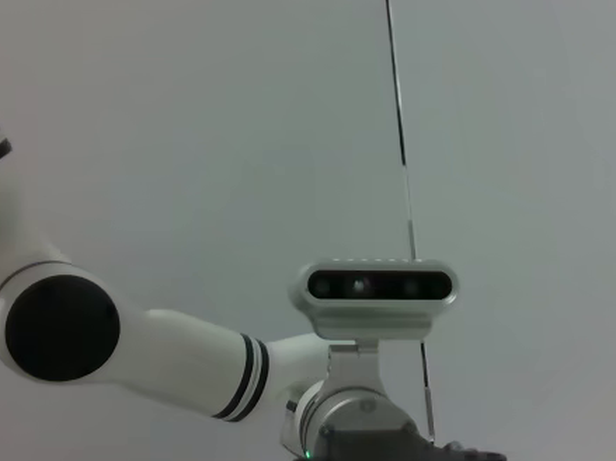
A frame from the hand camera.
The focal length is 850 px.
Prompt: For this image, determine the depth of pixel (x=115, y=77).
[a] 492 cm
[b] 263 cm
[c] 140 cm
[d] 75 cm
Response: d

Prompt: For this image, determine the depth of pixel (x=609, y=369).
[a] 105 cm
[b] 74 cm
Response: b

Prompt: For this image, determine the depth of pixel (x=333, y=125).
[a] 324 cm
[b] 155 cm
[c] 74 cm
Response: c

